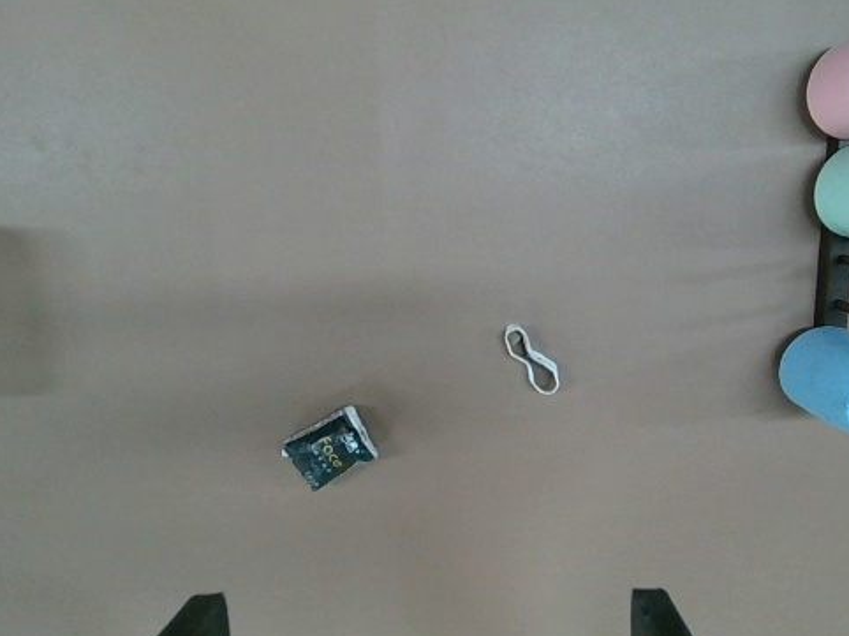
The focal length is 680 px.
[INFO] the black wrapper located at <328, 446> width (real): 5.3 cm.
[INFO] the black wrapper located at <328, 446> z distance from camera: 62.5 cm.
